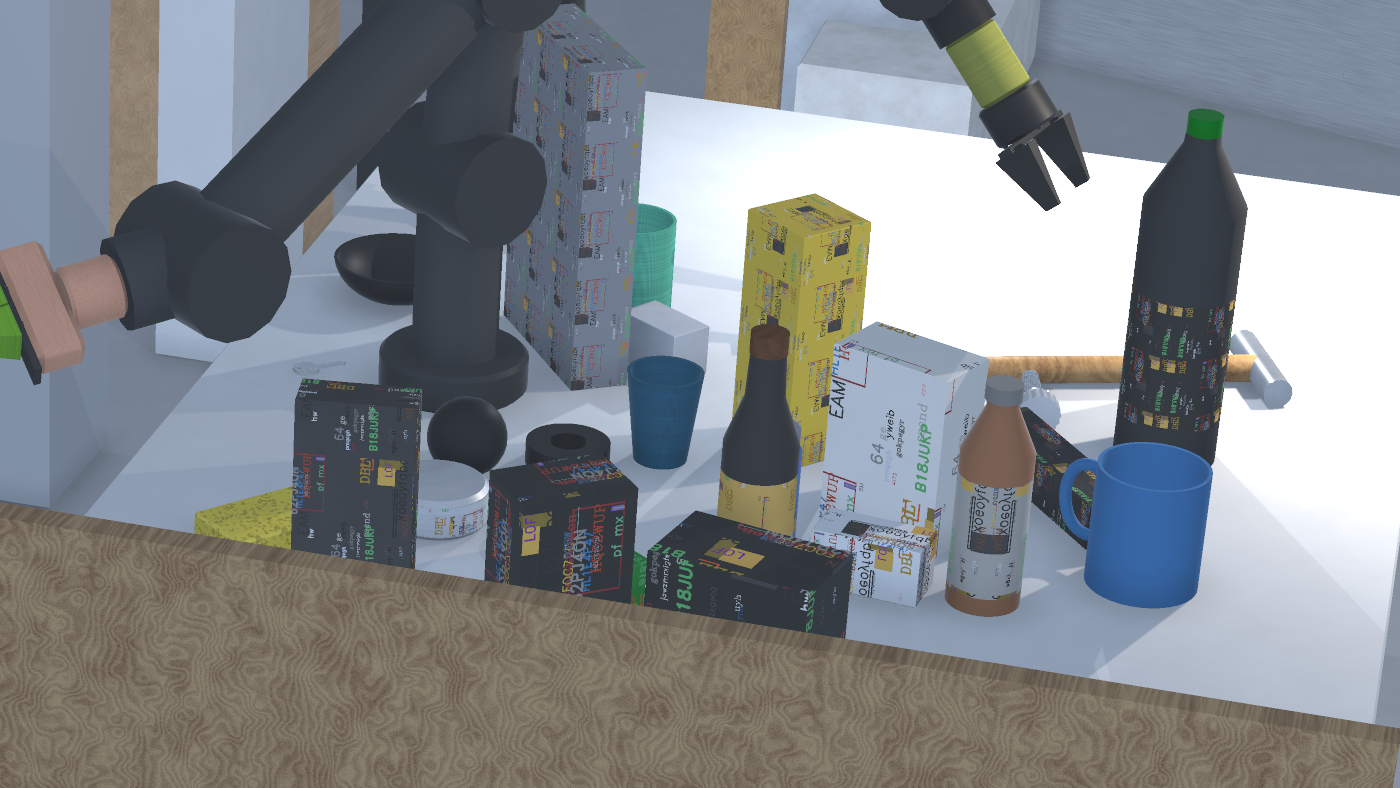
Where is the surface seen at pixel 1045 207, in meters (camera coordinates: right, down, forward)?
(0.309, -0.167, 3.582)

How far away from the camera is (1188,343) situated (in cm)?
336.7

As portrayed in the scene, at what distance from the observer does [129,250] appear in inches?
122.97

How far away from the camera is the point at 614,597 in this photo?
9.734 ft

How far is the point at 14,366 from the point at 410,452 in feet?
6.275

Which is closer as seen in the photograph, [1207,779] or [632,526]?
[1207,779]

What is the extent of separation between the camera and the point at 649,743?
241.5 centimetres

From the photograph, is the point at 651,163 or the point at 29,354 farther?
the point at 651,163

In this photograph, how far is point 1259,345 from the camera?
362.1 cm

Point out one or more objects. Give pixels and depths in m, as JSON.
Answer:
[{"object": "box", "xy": [881, 554], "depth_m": 3.153}]

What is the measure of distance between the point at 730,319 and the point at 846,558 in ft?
2.188

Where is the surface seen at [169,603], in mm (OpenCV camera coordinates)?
(-324, 128, 2449)

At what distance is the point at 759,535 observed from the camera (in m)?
3.051

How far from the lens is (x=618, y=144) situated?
11.186ft

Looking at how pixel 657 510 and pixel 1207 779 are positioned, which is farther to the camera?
pixel 657 510

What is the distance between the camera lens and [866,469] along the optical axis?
10.644ft

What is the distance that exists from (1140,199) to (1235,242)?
2.171 ft

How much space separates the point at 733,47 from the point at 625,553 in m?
2.890
